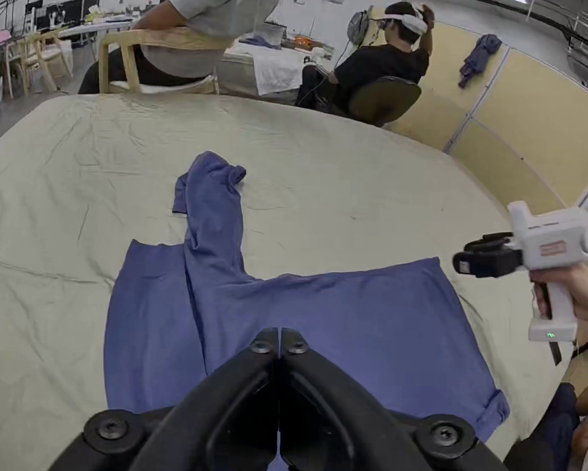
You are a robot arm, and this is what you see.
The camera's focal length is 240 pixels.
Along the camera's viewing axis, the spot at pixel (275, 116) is 0.691 meters out.
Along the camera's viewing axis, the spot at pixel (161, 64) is 0.654 meters out.
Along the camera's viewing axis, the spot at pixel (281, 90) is 1.599 meters out.
